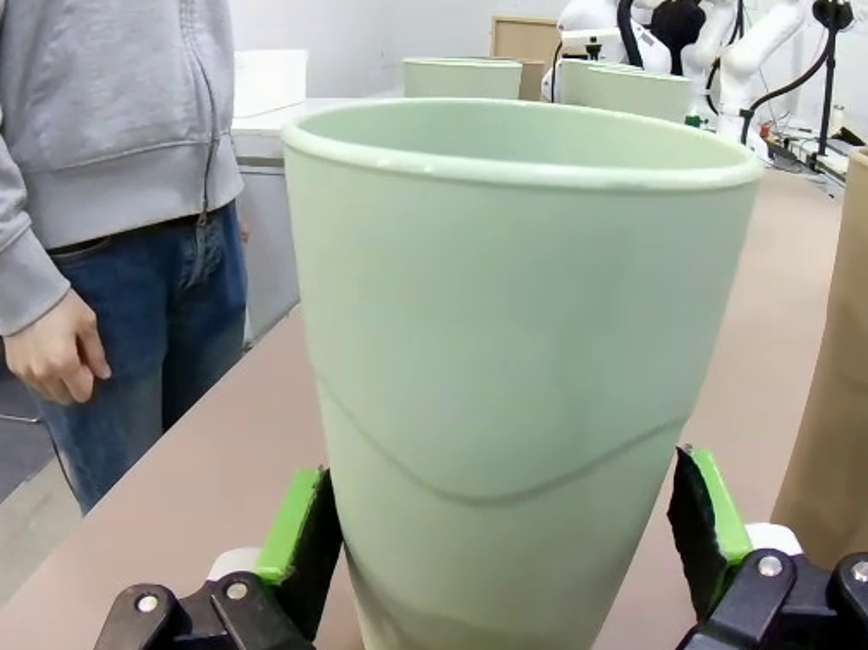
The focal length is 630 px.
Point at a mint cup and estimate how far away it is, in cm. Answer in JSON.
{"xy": [518, 267], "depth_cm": 6.6}
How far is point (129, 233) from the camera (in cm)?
55.2
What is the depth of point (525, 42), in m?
2.24
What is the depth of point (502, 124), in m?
0.12
